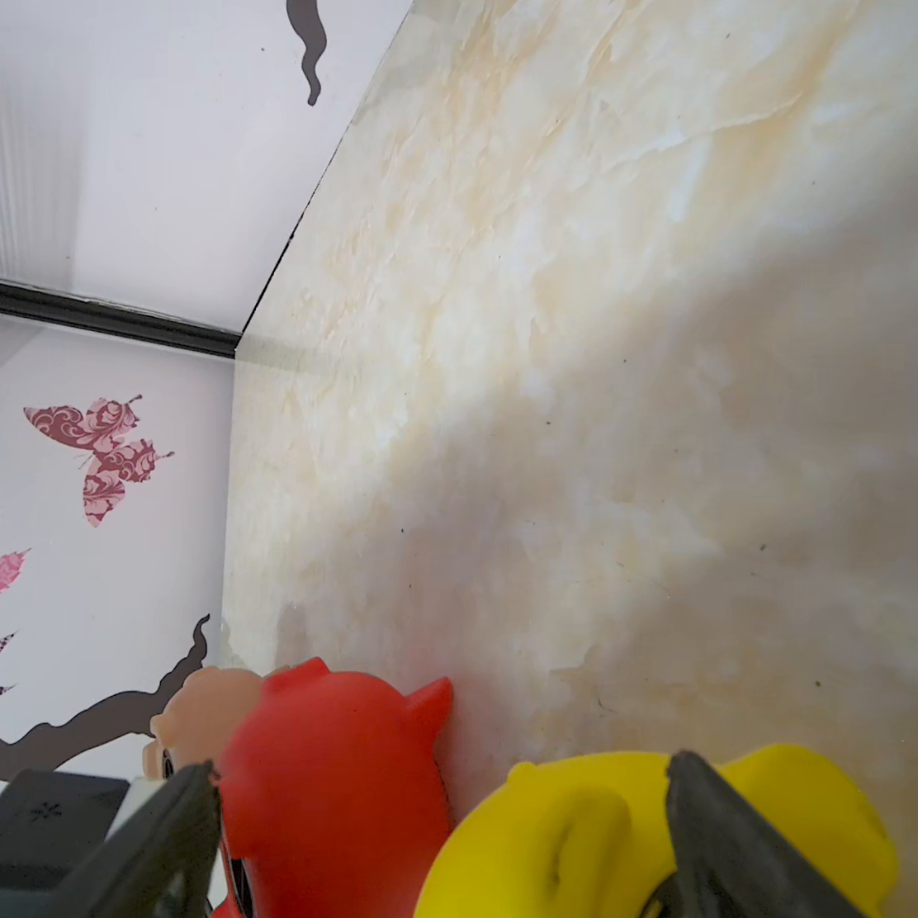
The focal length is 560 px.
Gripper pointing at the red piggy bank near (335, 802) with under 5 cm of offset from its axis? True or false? false
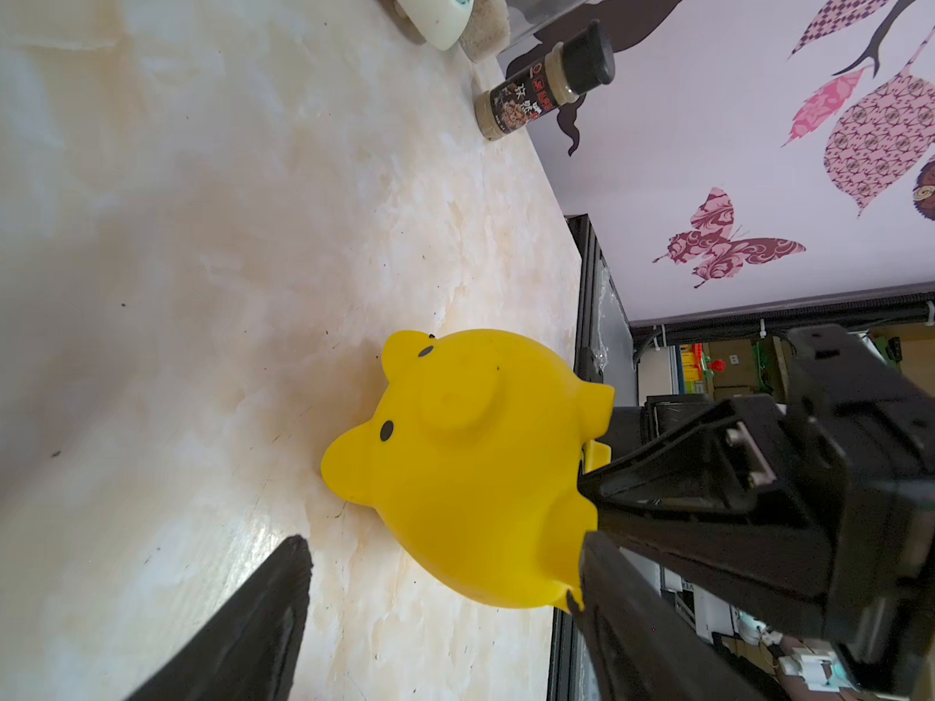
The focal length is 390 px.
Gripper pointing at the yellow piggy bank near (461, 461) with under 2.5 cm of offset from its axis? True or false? true
